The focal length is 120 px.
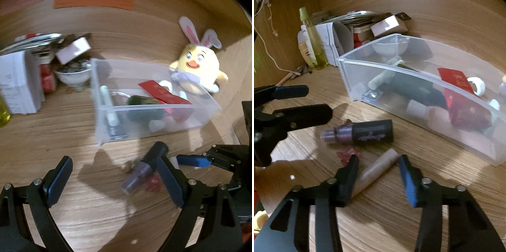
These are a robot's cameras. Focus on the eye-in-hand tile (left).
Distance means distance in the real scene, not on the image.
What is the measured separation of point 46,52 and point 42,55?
1.5 centimetres

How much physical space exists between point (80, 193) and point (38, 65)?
237 mm

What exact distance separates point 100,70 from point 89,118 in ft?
0.372

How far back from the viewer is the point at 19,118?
0.174 metres

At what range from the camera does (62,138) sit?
173 mm

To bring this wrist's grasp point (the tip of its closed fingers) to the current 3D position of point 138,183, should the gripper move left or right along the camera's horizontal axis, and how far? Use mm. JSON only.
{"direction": "right", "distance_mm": 29}

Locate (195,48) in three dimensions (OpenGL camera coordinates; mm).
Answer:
(228, 243, -271)

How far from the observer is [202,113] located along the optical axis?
19.2cm

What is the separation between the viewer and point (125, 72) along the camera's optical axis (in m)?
0.257

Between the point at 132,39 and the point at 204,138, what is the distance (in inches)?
13.03

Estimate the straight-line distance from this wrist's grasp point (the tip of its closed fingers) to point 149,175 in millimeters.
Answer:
54

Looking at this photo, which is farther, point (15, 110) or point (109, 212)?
point (15, 110)

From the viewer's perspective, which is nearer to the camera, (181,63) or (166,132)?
(166,132)

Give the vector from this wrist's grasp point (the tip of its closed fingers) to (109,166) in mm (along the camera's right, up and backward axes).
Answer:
(-11, -23, -30)

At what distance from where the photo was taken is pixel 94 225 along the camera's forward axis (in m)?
0.102

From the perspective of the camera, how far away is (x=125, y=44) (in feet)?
0.963

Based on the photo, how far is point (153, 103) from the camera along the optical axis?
0.197 metres

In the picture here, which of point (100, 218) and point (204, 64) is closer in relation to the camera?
point (100, 218)

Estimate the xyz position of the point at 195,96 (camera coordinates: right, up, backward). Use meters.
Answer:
(0.186, 0.077, -0.269)

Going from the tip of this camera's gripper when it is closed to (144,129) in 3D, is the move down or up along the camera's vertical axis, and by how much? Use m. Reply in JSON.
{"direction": "up", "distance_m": 0.029}

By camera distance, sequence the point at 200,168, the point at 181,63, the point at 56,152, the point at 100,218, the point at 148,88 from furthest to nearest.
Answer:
the point at 181,63
the point at 148,88
the point at 200,168
the point at 56,152
the point at 100,218

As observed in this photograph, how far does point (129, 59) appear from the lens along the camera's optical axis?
33.7 cm

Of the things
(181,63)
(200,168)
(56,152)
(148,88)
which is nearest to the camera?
(56,152)

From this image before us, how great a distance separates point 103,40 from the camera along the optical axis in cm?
26.6

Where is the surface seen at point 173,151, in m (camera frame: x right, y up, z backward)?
(0.085, -0.045, -0.196)

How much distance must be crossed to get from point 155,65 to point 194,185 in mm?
272

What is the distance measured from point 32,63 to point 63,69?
83mm
